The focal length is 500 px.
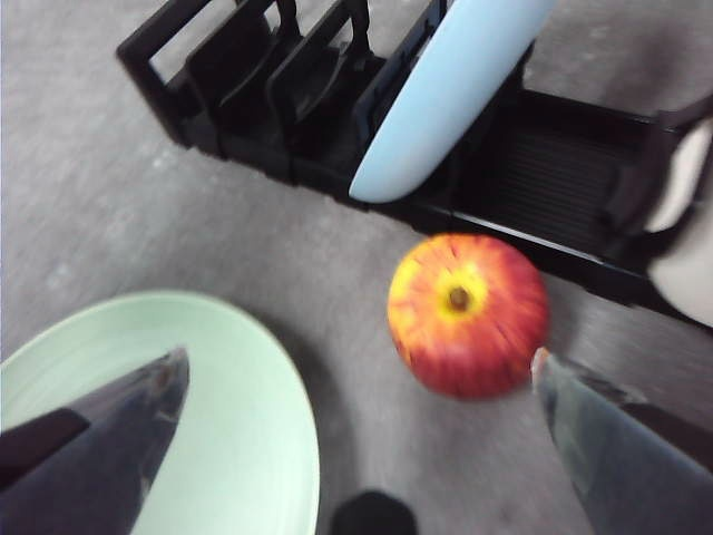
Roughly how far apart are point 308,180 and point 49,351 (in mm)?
183

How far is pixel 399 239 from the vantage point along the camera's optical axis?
11.66 inches

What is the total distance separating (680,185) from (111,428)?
257mm

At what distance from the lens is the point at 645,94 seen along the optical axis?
32.3cm

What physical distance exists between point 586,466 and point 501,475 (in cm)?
12.3

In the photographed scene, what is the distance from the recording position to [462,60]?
0.159m

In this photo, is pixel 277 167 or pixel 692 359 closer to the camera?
pixel 692 359

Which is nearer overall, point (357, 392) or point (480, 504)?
point (480, 504)

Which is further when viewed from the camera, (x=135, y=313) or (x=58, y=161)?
(x=58, y=161)

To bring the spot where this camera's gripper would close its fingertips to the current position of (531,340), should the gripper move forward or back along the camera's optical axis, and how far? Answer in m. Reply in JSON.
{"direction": "forward", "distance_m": 0.062}

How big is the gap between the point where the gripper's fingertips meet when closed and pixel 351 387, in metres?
0.127

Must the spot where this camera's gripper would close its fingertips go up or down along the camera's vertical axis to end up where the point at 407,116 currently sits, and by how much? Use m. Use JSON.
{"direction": "up", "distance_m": 0.077}

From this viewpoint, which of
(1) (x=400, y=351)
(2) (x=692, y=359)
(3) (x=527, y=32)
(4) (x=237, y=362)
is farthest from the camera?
(4) (x=237, y=362)

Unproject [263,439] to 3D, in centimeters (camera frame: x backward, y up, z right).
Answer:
(-24.7, -8.5, -5.0)

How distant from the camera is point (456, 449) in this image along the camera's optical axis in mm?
231

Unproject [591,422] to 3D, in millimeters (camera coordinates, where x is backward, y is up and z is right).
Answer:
(-108, -34, 48)

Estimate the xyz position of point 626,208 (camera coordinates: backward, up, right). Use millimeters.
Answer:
(-257, 29, 133)

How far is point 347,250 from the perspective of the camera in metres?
0.299

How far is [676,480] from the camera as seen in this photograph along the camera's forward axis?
0.084 meters

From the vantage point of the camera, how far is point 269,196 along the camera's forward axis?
0.331m

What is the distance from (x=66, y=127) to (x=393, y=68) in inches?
11.28

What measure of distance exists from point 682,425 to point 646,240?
0.168 metres

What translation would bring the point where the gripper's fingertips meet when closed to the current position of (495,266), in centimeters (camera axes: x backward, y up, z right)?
(-6.9, 2.6, 5.3)

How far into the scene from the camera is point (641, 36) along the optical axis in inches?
13.81

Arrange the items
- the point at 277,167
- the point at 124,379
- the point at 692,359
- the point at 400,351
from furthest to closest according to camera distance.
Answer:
the point at 277,167 > the point at 692,359 > the point at 400,351 > the point at 124,379

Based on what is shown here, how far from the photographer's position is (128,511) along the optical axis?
103 mm
